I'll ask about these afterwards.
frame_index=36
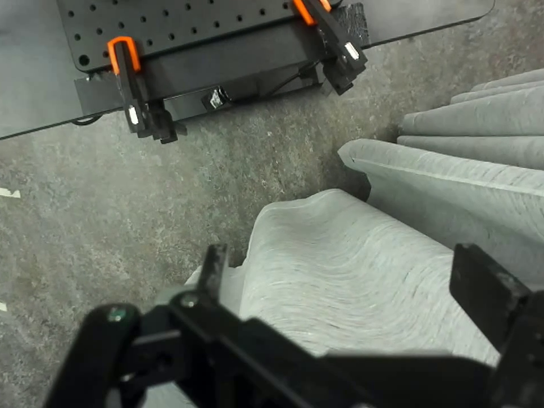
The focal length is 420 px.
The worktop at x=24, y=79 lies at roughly forty-eight centimetres from the camera.
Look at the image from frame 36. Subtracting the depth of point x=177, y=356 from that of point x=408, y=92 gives one hundred twenty-six centimetres.
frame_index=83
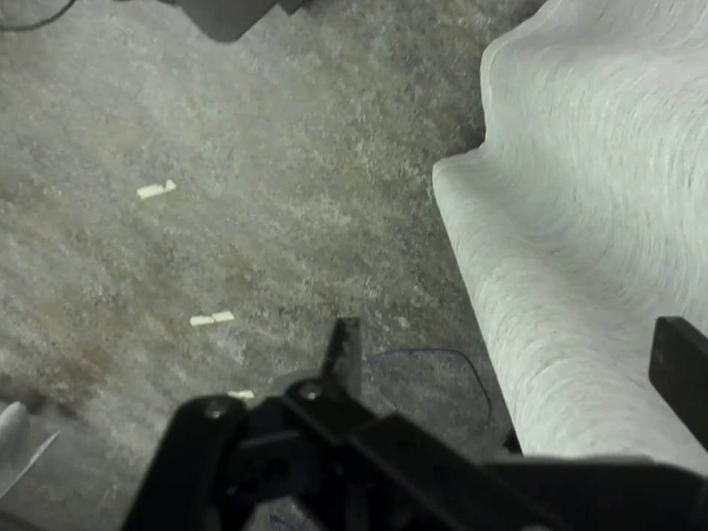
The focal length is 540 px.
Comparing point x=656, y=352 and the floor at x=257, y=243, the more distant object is the floor at x=257, y=243.
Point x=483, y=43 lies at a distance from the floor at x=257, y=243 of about seventy-nine centimetres.
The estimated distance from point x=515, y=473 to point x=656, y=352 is eight centimetres.
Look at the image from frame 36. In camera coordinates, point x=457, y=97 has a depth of one hundred twenty-seven centimetres.
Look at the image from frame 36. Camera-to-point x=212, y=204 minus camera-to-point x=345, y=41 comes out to ninety-nine centimetres.
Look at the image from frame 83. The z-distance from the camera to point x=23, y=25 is one hundred thirty-seven centimetres.
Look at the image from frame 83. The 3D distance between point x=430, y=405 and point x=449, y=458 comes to one hundred seventy centimetres.
